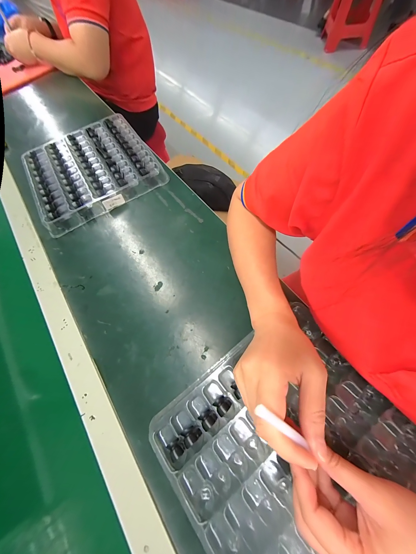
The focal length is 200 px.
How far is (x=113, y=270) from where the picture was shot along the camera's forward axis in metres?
0.359

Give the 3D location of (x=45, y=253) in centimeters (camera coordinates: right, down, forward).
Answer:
(-31.0, -4.5, 38.7)

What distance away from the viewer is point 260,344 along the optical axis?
193 mm

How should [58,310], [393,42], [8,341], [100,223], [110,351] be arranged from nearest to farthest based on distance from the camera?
[393,42] → [110,351] → [58,310] → [100,223] → [8,341]

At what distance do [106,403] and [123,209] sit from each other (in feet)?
1.116

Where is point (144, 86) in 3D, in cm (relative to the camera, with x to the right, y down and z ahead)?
(-26.4, -79.5, 84.8)

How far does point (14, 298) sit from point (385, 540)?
945mm

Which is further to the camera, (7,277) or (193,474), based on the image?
(7,277)

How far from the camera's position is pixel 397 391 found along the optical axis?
7.73 inches

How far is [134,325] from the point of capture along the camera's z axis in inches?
12.42

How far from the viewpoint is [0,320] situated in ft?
2.039

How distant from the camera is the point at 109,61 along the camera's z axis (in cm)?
67.0

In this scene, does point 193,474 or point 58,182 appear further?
point 58,182

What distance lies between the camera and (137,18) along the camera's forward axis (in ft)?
2.322

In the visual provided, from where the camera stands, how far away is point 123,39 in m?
0.699

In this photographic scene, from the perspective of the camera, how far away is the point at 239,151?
1.854 metres

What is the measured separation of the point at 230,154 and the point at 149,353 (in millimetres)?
2058

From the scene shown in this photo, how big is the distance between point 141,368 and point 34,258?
30.0 centimetres

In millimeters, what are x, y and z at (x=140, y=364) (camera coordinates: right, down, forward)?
(-97, 127, 295)

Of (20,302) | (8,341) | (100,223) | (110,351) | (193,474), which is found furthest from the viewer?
(20,302)

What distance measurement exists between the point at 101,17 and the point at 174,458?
1062 millimetres

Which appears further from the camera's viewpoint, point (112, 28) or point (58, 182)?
point (112, 28)

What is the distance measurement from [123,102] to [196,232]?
0.844 metres
